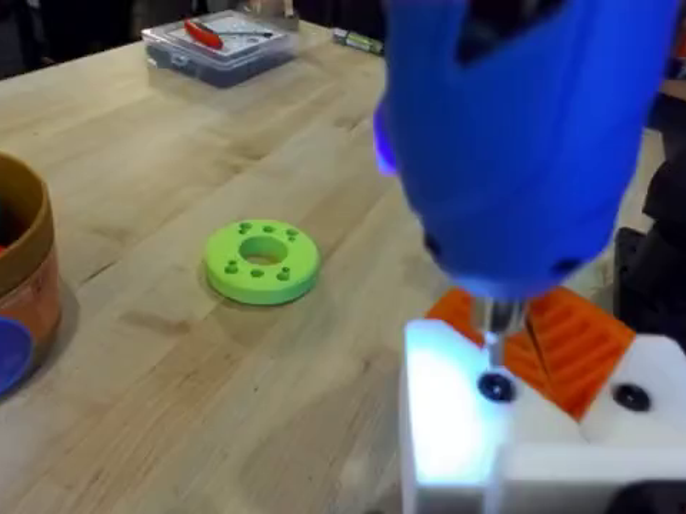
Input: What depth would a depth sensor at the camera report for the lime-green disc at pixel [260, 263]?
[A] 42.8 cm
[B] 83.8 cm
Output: [A]
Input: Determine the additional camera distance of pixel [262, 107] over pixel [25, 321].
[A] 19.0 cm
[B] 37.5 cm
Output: [B]
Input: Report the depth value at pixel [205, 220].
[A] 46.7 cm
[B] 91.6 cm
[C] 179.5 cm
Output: [A]
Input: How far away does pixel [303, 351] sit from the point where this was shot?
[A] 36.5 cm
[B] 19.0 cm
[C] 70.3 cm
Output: [A]
